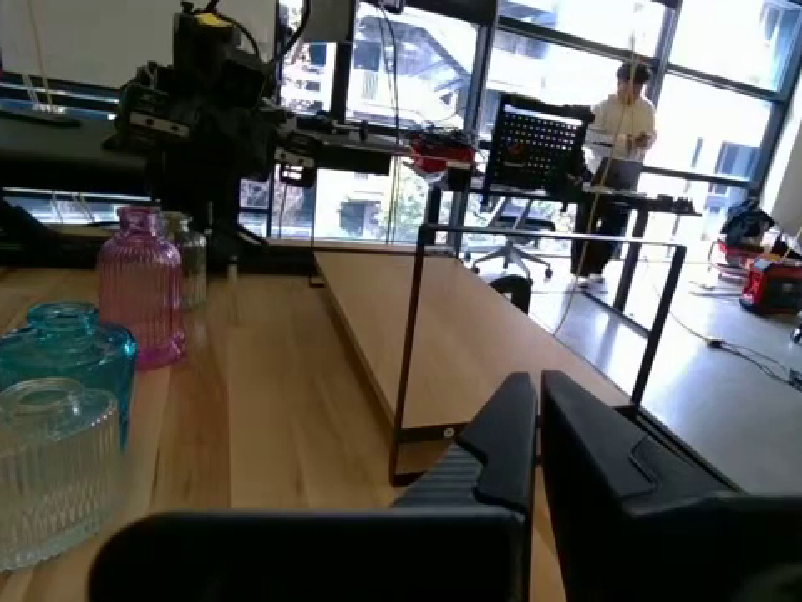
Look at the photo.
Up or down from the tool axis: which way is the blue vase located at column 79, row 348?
In the gripper frame, the vertical direction toward the blue vase located at column 79, row 348 is down.
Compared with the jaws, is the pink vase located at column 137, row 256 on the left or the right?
The side of the gripper that the pink vase located at column 137, row 256 is on is the left.
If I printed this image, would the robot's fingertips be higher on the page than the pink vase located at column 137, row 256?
No.
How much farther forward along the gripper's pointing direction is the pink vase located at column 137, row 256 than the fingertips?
Looking down the gripper's axis, the fingertips are behind the pink vase located at column 137, row 256 by 30.1 centimeters.
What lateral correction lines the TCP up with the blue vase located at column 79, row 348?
The horizontal offset in the image from the tool tip to the blue vase located at column 79, row 348 is 24.4 centimeters left.
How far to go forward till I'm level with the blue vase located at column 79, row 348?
The blue vase located at column 79, row 348 lies ahead of the gripper tips, along the gripper axis, by 18.4 centimeters.
